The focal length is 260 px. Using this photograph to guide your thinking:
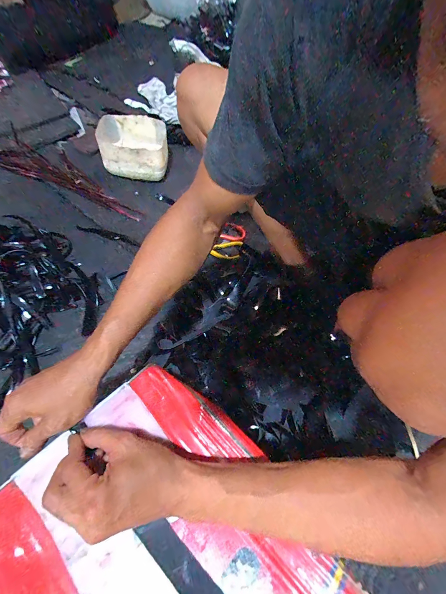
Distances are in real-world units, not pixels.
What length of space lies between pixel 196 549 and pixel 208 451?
8.7 centimetres

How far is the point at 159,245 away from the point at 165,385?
180 millimetres

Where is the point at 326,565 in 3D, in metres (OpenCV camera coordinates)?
(0.100, 0.260, 0.252)

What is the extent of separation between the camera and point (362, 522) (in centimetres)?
22.5

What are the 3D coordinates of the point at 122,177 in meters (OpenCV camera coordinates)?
(-0.289, -0.346, 0.751)

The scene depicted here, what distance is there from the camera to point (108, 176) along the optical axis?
752 mm

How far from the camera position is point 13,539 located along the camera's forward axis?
0.246 metres

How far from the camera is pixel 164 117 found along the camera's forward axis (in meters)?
0.840

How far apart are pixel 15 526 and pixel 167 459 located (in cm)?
15.9

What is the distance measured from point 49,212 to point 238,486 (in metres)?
0.685

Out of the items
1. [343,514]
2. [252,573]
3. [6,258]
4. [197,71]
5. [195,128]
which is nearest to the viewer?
[343,514]

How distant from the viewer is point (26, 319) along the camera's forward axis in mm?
547

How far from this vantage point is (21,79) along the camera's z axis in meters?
0.902

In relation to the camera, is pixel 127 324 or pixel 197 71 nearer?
pixel 127 324

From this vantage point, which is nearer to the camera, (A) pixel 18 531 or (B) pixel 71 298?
(A) pixel 18 531

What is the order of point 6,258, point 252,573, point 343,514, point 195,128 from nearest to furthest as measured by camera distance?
point 343,514, point 252,573, point 195,128, point 6,258

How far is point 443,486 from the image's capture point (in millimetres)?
220

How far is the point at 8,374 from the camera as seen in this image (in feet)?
1.719

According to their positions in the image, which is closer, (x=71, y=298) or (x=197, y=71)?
(x=197, y=71)

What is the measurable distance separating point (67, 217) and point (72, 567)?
65.9 centimetres

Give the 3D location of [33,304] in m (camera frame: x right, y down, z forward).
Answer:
(-0.402, 0.016, 0.553)

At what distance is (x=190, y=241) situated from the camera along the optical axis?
349mm

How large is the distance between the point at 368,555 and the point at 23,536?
31.5cm
